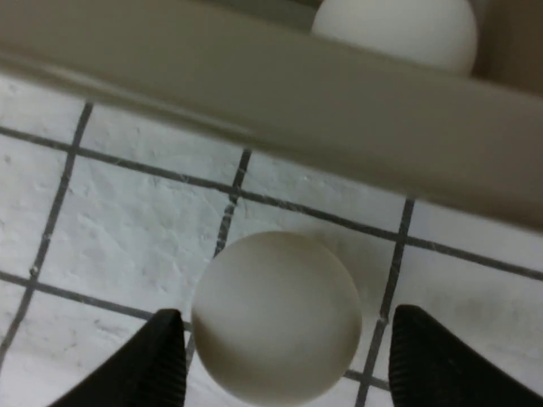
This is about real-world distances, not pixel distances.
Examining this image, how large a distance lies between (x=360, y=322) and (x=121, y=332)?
0.221 ft

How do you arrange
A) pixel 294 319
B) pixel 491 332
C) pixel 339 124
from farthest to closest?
pixel 491 332
pixel 294 319
pixel 339 124

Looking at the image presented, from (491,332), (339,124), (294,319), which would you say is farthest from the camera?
(491,332)

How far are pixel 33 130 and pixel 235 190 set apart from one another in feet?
0.205

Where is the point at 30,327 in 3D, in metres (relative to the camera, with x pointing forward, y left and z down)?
(0.142, 0.067, 0.034)

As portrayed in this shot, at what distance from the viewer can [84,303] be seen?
0.470 feet

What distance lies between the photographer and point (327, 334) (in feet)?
0.360

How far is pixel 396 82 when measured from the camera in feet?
0.192

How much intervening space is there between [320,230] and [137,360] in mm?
70

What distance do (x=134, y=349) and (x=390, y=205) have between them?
8.3 cm

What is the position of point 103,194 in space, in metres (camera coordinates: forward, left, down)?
(0.148, 0.048, -0.003)

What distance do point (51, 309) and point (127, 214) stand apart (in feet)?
0.110

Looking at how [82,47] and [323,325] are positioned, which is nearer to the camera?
[82,47]

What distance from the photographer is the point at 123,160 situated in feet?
0.491

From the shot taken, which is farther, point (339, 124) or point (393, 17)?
point (393, 17)

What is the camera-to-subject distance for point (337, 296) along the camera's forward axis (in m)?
0.113

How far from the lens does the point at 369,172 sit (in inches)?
2.31

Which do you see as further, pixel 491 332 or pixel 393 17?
pixel 491 332

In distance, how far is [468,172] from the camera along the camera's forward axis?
0.057 metres

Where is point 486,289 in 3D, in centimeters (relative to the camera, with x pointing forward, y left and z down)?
(14.3, -6.0, 2.4)

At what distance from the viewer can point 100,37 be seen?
2.37 inches

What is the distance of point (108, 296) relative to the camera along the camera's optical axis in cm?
14.4
